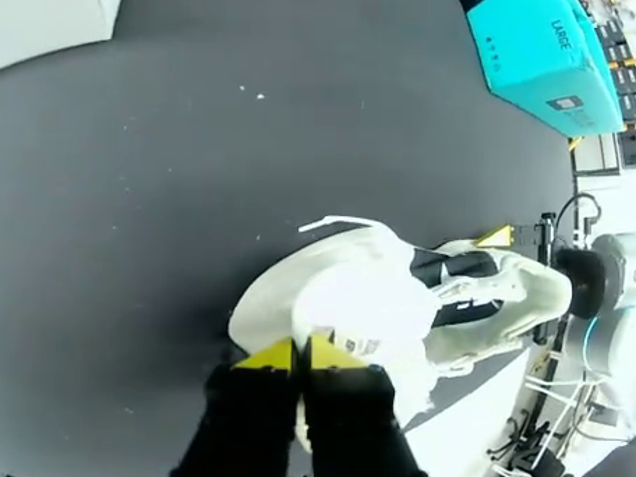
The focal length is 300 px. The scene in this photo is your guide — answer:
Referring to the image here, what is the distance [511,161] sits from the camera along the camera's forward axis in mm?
325

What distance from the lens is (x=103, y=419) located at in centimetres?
15.2

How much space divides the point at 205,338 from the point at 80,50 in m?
0.23

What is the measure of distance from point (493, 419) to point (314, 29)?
9.454 ft

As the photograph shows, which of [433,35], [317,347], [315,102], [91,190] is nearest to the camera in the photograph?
[317,347]

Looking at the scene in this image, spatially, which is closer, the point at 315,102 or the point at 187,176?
the point at 187,176

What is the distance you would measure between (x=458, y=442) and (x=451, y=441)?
142 mm

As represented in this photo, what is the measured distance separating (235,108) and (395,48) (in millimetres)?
172

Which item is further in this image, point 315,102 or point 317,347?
point 315,102

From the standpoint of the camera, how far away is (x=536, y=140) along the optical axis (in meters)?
0.37

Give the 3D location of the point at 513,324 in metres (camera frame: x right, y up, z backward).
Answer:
(0.184, -0.080, -0.221)

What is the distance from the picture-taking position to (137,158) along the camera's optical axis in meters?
0.16

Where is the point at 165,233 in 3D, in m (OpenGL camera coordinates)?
(-0.097, 0.003, -0.170)

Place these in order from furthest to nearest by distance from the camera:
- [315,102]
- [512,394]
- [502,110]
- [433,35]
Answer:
[512,394], [502,110], [433,35], [315,102]

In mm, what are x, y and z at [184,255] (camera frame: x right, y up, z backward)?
(-86, -12, -177)

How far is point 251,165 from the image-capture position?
191 millimetres

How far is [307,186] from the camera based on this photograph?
0.21m

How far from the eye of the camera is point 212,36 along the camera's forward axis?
16.9 centimetres

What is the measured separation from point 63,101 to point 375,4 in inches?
11.51

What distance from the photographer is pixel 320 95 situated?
0.21 metres

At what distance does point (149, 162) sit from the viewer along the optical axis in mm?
162

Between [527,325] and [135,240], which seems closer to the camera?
[135,240]
